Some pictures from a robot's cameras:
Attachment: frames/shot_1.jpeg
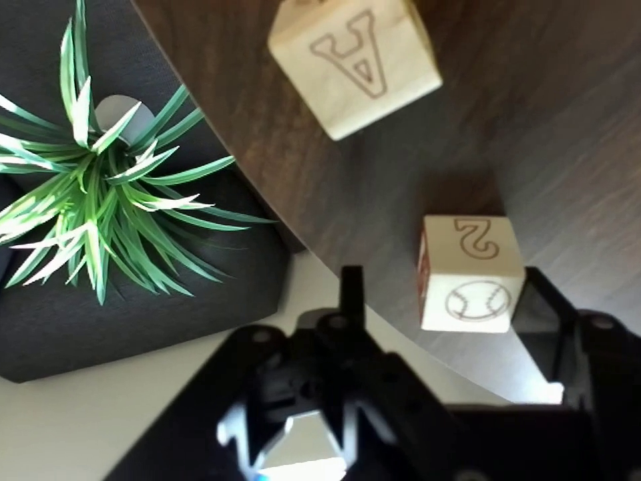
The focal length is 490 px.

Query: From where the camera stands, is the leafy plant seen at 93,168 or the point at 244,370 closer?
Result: point at 244,370
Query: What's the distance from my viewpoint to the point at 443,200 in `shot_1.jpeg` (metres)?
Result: 0.170
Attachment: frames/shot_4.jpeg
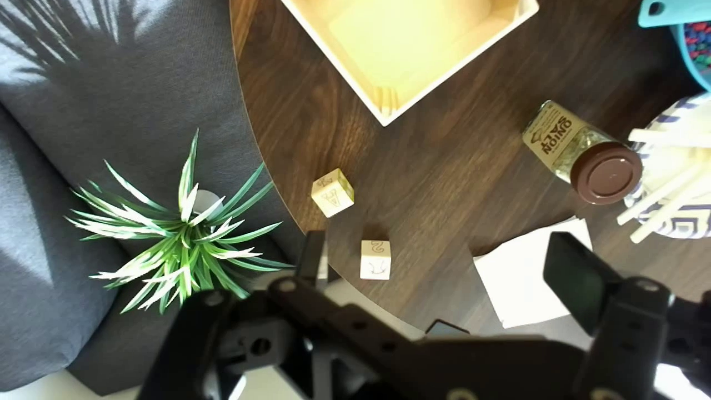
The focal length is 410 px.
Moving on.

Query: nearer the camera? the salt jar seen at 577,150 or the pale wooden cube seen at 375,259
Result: salt jar
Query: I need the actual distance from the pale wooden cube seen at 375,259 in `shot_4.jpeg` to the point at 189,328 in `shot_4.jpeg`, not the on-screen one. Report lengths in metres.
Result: 0.326
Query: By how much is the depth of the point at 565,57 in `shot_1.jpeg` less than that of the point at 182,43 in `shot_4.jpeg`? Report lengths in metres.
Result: 0.799
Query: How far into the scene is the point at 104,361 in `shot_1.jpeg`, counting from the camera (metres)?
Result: 1.122
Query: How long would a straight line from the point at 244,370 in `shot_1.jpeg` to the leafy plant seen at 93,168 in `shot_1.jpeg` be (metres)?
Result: 0.724
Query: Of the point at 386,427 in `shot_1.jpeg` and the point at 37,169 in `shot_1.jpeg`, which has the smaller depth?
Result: point at 386,427 in `shot_1.jpeg`
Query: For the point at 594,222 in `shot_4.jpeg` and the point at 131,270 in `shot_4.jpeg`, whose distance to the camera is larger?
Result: point at 131,270 in `shot_4.jpeg`
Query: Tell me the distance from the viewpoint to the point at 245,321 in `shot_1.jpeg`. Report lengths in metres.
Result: 0.998
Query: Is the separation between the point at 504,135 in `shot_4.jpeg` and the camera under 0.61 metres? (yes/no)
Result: Yes.
